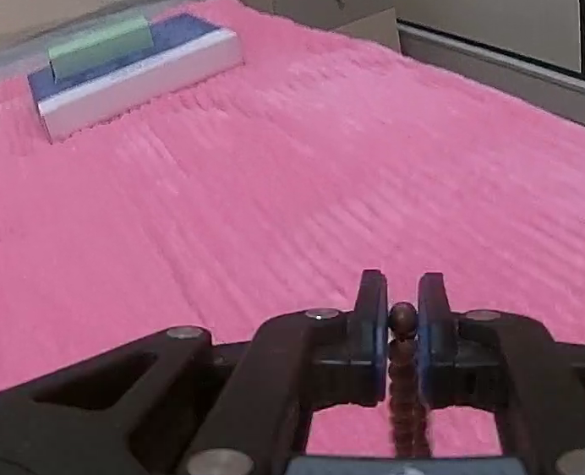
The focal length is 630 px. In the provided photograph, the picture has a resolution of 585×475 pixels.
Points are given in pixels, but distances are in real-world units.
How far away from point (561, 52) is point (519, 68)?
153 millimetres

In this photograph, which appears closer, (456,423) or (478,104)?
(456,423)

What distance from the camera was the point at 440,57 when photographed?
2000mm

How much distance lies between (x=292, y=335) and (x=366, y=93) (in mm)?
771

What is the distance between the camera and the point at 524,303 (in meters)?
0.477

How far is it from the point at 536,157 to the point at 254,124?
14.81 inches

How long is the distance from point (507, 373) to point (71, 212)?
0.737 m

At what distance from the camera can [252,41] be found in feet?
3.675

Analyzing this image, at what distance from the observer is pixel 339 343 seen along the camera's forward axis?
0.107 meters

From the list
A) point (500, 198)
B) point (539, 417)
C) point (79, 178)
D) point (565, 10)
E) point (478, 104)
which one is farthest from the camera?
point (565, 10)

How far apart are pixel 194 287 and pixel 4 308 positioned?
222 mm

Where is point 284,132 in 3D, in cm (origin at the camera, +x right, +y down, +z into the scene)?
(-1.1, -13.4, 80.0)

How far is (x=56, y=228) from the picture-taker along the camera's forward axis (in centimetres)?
73.2

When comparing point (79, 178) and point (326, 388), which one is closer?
point (326, 388)

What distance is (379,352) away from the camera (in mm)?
104

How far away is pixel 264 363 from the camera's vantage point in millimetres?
90

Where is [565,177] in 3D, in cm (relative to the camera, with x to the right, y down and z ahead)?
(27.3, -5.5, 58.8)

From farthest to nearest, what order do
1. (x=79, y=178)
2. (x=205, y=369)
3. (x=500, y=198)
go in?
(x=79, y=178)
(x=500, y=198)
(x=205, y=369)

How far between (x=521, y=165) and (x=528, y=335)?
22.53 inches

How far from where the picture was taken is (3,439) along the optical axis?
0.225 ft

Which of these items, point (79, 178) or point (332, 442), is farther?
point (79, 178)

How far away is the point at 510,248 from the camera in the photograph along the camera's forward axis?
533mm

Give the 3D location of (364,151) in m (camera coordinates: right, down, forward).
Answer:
(0.082, -0.098, 0.714)
